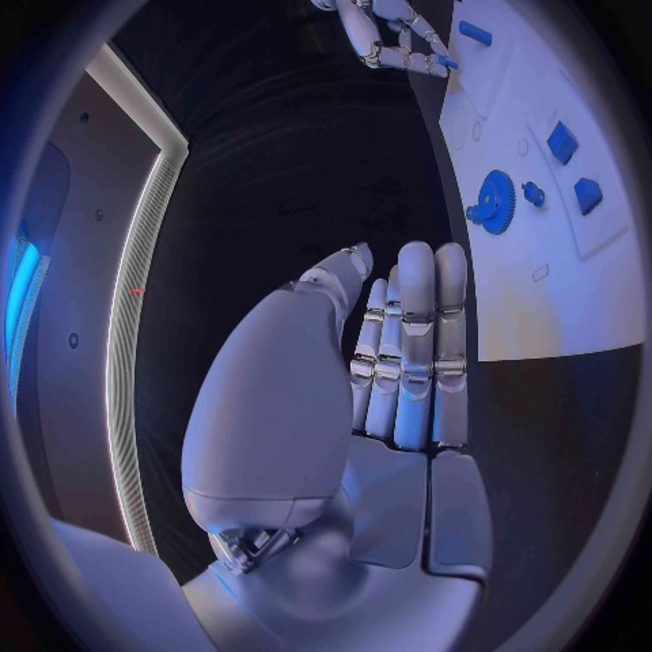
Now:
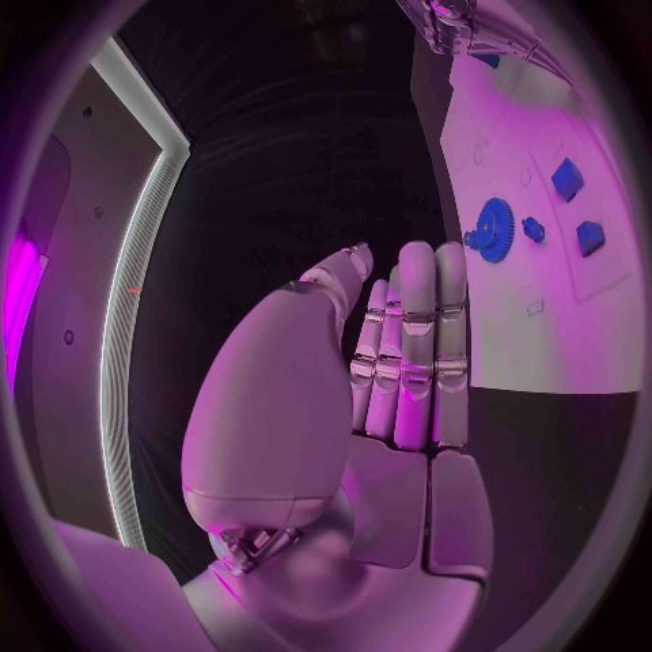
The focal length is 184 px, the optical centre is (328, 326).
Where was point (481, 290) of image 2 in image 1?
[485, 264]
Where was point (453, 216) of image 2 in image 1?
[454, 195]
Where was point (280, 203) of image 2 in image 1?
[281, 195]
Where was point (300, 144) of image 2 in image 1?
[299, 136]
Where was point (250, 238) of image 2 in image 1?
[252, 231]
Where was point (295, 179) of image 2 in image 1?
[295, 171]
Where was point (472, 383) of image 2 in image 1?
[478, 361]
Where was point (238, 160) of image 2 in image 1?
[237, 156]
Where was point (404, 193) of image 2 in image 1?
[405, 179]
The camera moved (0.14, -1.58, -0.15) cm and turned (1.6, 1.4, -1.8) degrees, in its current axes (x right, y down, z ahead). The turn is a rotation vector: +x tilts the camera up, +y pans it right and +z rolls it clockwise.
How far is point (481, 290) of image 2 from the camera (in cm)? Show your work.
Match in image 1: (485, 264)
Lens distortion: too large to triangulate
Depth ≈ 19.8 cm
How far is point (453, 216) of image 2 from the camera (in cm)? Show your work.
Match in image 1: (454, 195)
Lens distortion: too large to triangulate
Depth ≈ 26.7 cm
